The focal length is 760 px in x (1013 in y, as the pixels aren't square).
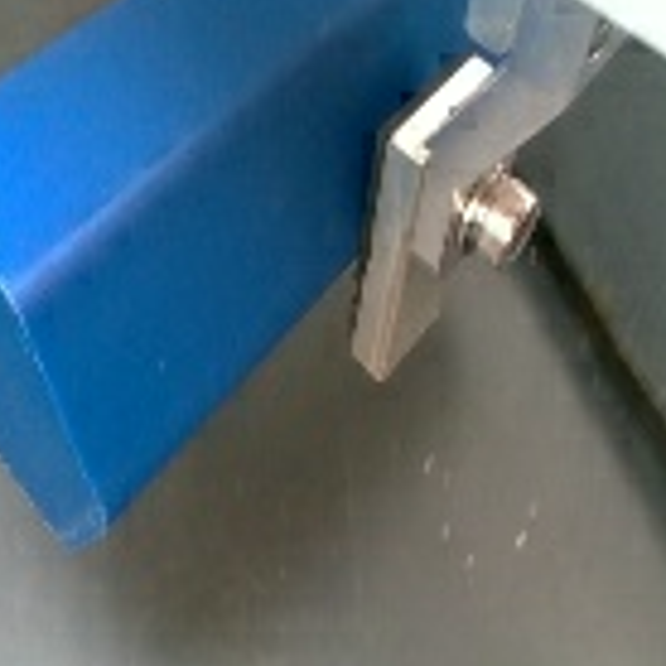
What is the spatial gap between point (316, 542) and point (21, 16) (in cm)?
13.9

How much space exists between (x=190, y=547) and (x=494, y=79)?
3.79 inches

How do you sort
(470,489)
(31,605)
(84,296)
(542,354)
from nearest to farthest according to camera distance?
(84,296) → (31,605) → (470,489) → (542,354)

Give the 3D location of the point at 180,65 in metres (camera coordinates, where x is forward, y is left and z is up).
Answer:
(0.116, 0.024, 0.031)

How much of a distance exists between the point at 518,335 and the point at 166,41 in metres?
0.122

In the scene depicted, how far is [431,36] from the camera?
0.149 meters

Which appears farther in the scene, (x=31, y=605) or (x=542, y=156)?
(x=542, y=156)

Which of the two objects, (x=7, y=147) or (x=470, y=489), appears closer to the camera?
(x=7, y=147)

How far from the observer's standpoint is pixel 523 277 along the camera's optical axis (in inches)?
8.61

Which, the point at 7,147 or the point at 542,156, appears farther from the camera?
the point at 542,156

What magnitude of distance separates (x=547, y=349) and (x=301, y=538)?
79mm

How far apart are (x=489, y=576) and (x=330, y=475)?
0.129ft

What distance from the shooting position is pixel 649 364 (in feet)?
0.631

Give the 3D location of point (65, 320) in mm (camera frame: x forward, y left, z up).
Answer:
(95, 35, 1)

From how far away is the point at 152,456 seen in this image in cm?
11.6

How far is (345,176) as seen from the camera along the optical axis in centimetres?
13.6

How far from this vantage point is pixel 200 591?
16.1cm

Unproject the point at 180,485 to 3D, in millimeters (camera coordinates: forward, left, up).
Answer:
(173, 35, -27)

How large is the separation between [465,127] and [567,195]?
101 millimetres

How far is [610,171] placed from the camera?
20.9cm

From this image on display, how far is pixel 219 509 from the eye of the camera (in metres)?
0.171

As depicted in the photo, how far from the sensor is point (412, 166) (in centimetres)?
12.0

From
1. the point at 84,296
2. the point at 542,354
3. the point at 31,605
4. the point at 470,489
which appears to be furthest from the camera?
the point at 542,354
